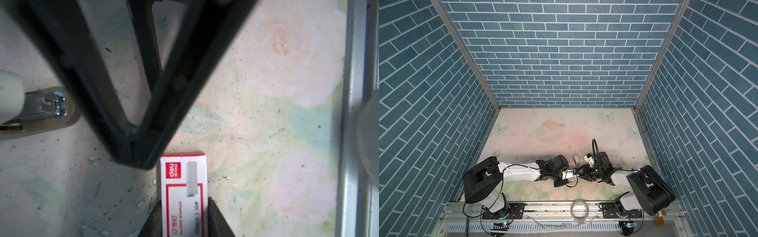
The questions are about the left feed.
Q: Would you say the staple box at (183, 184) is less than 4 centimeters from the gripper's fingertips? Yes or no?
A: Yes.
